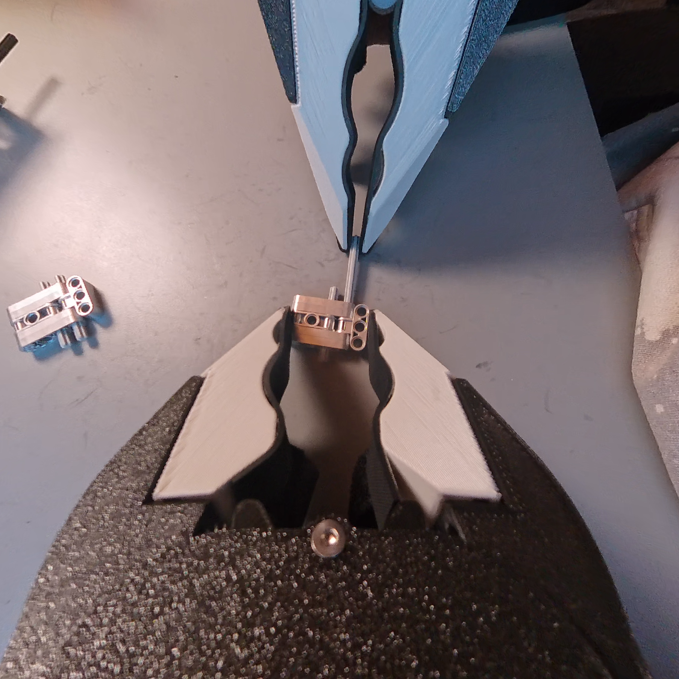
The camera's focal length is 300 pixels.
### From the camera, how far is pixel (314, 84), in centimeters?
Around 11.9 cm.

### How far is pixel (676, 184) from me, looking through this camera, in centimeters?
Around 16.2 cm.

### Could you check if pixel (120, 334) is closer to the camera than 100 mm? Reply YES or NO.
NO.

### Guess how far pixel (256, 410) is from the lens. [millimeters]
Around 82 mm.

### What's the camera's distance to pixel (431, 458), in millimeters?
Around 70 mm.

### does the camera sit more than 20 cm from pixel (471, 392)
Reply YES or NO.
NO.

